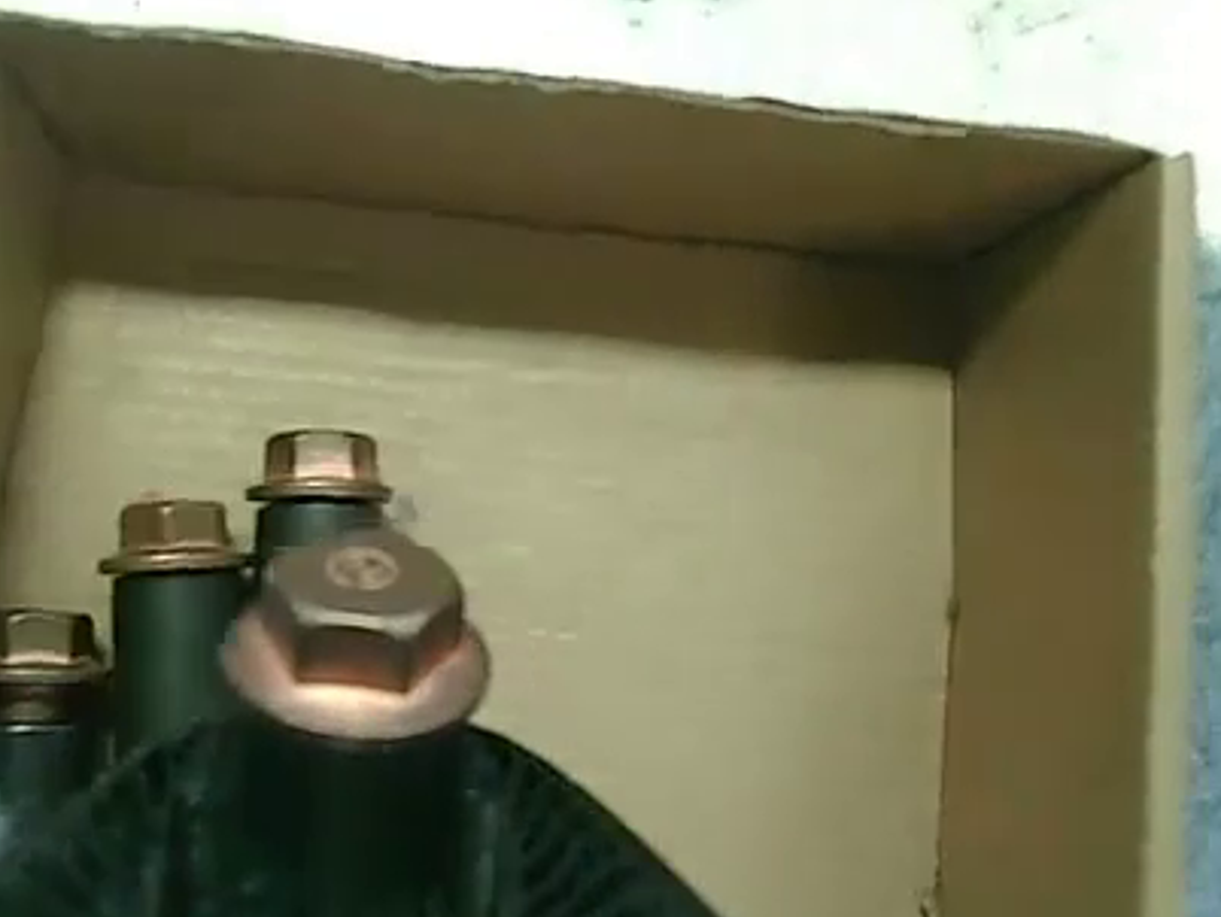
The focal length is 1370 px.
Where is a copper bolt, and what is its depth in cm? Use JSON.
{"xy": [311, 460], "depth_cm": 18.5}
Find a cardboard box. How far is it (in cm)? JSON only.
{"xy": [785, 414], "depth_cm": 20.9}
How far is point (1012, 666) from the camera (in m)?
0.188
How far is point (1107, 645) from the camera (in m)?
0.167
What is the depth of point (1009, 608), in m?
0.190
